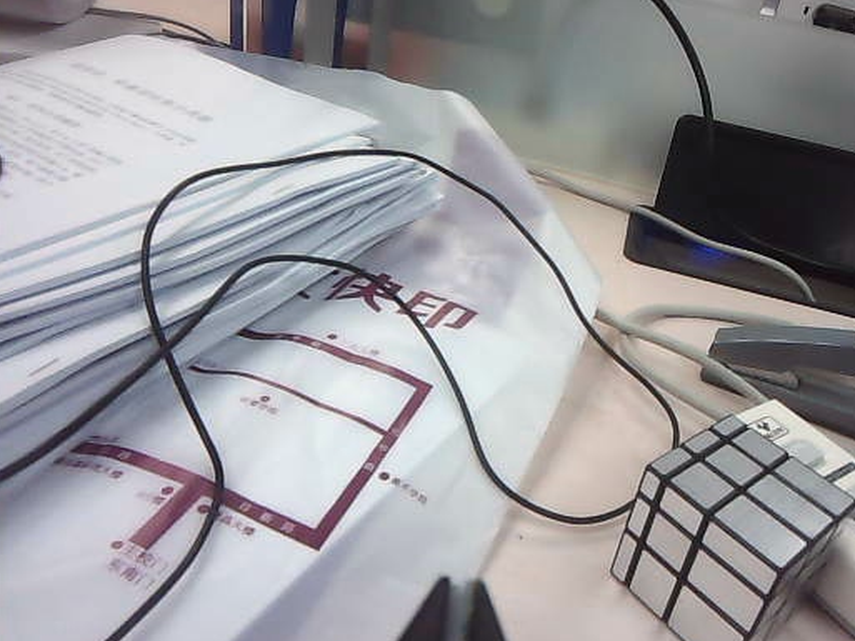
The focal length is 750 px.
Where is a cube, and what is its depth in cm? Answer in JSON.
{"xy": [732, 521], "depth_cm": 25.5}
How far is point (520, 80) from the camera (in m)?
0.655
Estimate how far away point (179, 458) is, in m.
0.270
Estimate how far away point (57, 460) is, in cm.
25.8
